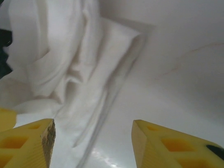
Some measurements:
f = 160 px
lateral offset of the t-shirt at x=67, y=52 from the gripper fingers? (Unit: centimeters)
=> 2.7 centimeters to the left, approximately.
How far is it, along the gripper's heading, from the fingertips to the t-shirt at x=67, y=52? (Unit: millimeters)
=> Around 86 millimeters to go.
